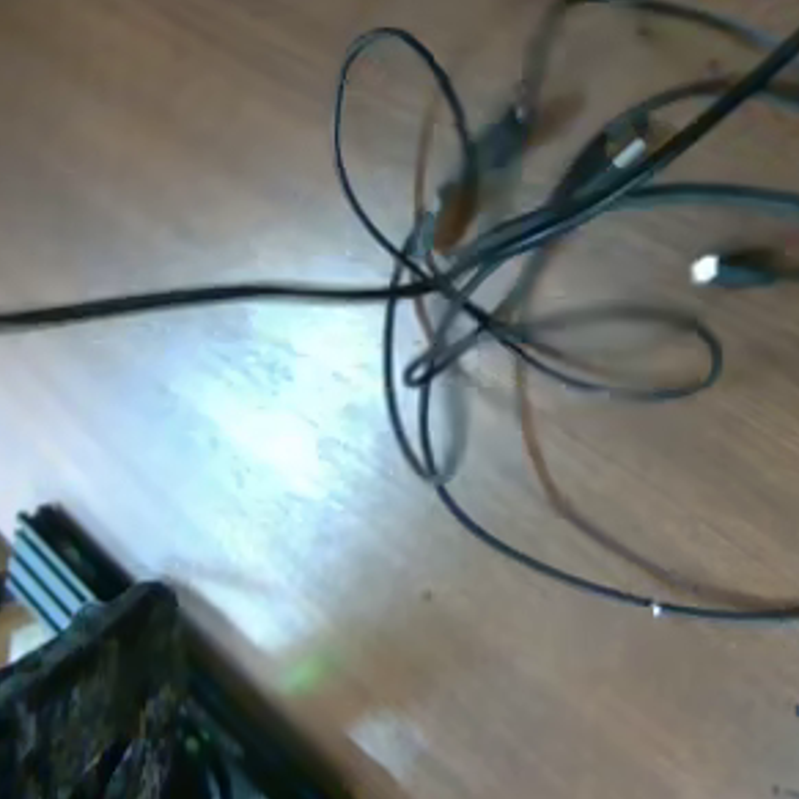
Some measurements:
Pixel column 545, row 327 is 0.000 m above the work surface.
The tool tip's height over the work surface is 0.216 m.
